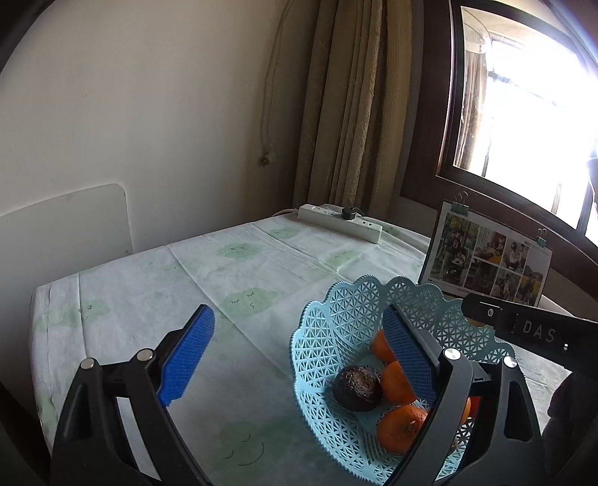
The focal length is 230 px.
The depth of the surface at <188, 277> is 0.27 m.
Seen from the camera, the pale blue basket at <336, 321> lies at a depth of 0.20 m.
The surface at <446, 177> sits 0.73 m from the camera.
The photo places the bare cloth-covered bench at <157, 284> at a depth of 0.24 m.
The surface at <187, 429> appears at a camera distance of 0.11 m.
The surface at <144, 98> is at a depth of 0.39 m.
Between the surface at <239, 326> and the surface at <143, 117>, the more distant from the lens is the surface at <143, 117>.
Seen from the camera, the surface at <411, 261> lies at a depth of 0.41 m.
